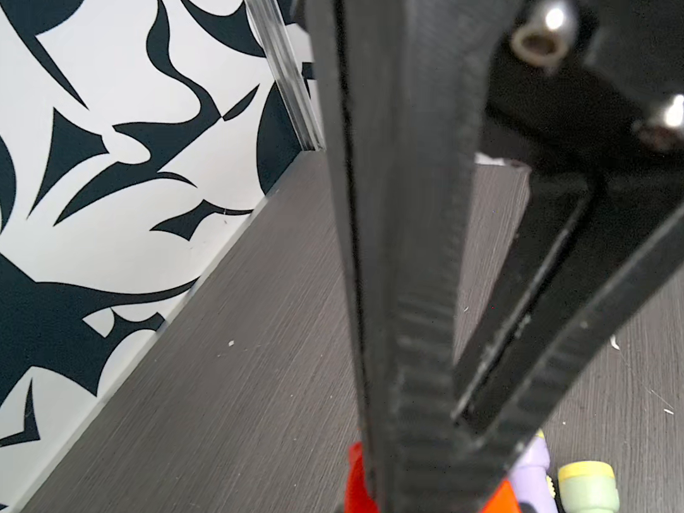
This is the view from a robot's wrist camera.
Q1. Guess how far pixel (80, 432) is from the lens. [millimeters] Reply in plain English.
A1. Seen from the camera, pixel (80, 432) lies at a depth of 555 millimeters.

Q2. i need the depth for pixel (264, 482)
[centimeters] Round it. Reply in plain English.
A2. In camera coordinates, pixel (264, 482) has a depth of 44 centimeters.

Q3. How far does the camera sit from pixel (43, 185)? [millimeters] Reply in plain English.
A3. The camera is separated from pixel (43, 185) by 538 millimeters.

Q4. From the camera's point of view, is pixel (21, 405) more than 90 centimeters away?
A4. No.

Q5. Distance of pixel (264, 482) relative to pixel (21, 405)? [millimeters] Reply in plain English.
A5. The straight-line distance between pixel (21, 405) and pixel (264, 482) is 279 millimeters.

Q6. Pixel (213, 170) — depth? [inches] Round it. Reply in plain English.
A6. In this image, the depth of pixel (213, 170) is roughly 29 inches.

